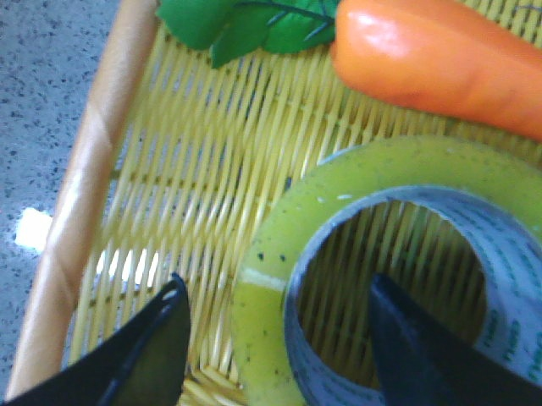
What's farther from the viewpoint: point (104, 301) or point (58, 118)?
point (58, 118)
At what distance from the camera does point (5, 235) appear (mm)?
195 mm
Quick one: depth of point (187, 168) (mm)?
156 mm
